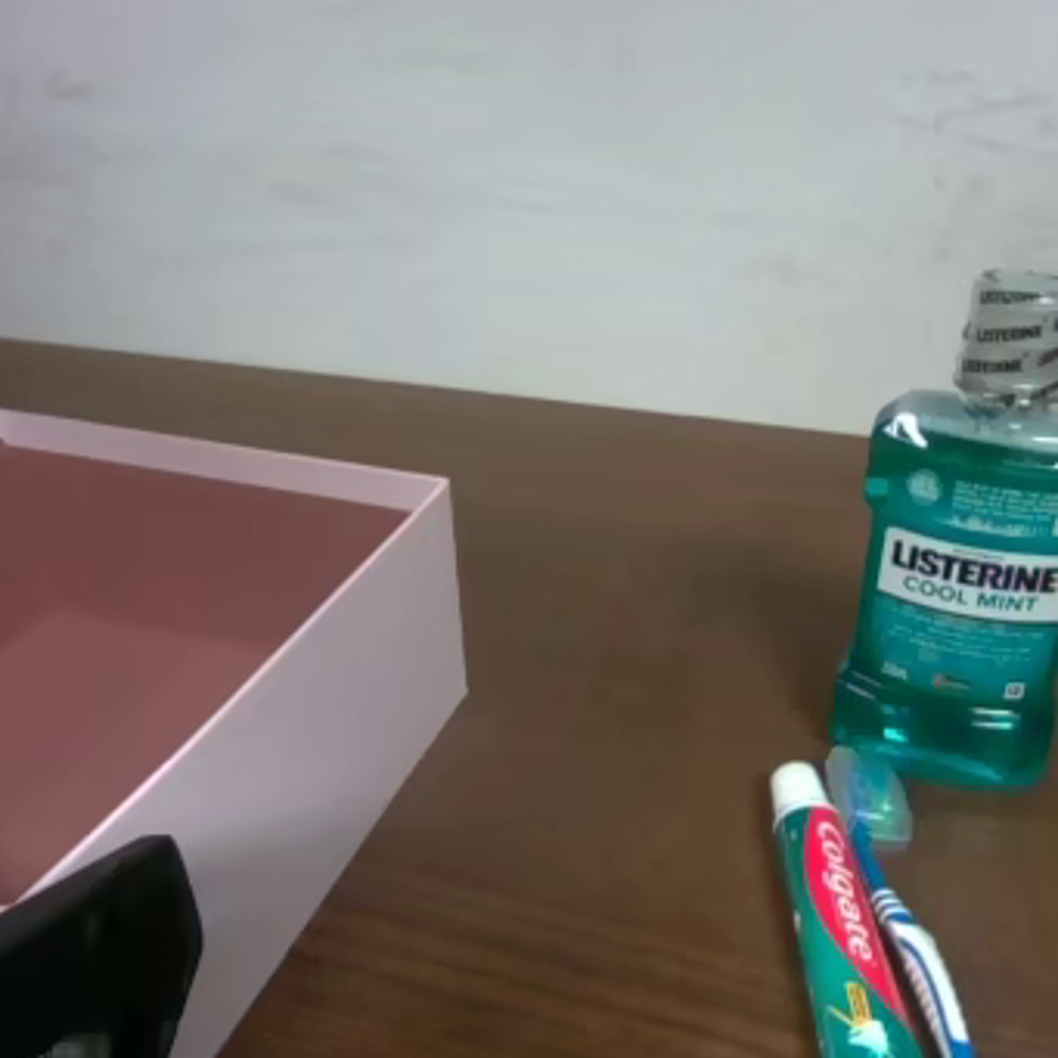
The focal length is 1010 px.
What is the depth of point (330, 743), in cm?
28.3
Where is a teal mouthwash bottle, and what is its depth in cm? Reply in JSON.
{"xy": [1000, 466], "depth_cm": 29.7}
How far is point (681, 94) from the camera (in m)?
0.554
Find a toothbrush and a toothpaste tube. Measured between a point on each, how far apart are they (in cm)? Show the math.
Toothbrush: at (910, 938), depth ≈ 28.0 cm
Toothpaste tube: at (854, 1019), depth ≈ 25.6 cm
Difference across the image ≈ 2.2 cm
Depth difference = 28.0 − 25.6 = 2.4 cm
Straight-line distance = √(difference across the image² + depth difference²) = √(2.2² + 2.4²) = 3.3 cm
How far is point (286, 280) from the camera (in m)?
0.659
